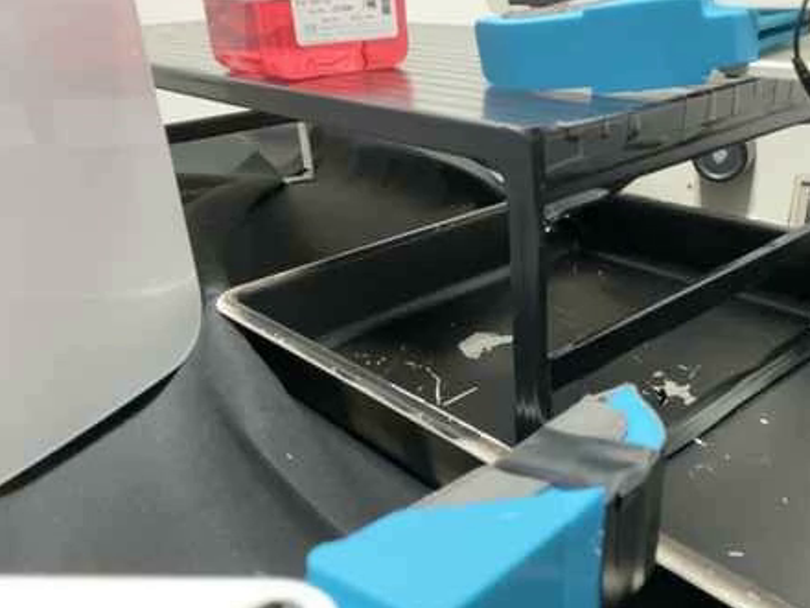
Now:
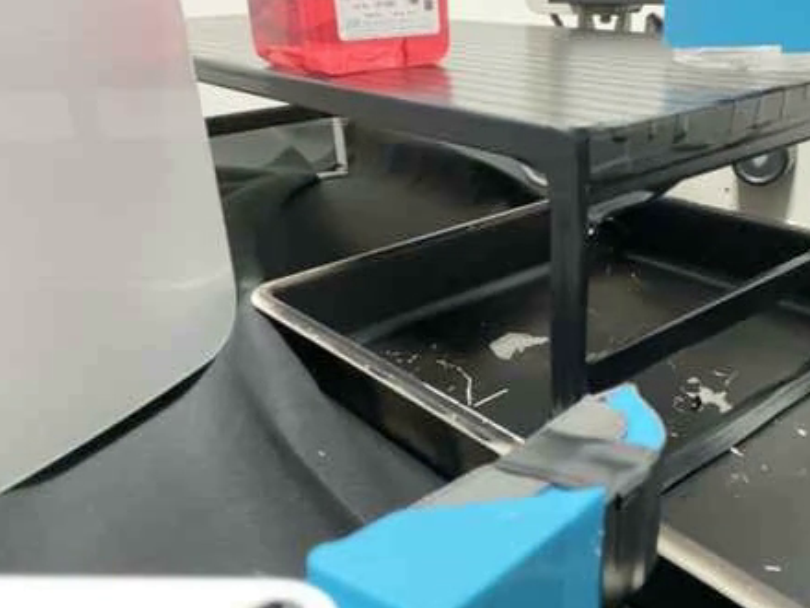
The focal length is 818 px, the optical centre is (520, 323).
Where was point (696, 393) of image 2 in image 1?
[661, 386]
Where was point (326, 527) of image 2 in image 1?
[295, 530]
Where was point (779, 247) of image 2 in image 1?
[736, 241]
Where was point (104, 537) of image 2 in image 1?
[71, 546]
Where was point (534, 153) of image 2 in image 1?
[491, 154]
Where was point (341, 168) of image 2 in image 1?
[307, 173]
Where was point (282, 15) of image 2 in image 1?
[240, 21]
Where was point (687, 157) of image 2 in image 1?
[641, 155]
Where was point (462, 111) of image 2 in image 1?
[420, 113]
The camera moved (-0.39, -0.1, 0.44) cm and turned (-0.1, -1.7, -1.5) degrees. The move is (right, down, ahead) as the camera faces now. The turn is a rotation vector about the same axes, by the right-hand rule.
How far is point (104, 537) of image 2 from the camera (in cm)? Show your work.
In image 1: (71, 546)
Lens distortion: too large to triangulate
Depth ≈ 28.4 cm
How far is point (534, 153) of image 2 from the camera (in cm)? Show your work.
In image 1: (491, 154)
Lens distortion: small
With the camera's turn undone = (491, 154) rotated by (0.1, 1.7, 1.5) degrees = (520, 152)
Parallax in x = 520 − 534 = -14 px
Pixels from centre = 520 − 520 = 0 px
Depth = (focal length × move right − pixels from centre × move ahead) / parallax = (818 × (-0.39) − 0 × 0.44) / (-14) = (-319.02 − 0) / (-14) = -319.02 / (-14) = 22.8 cm
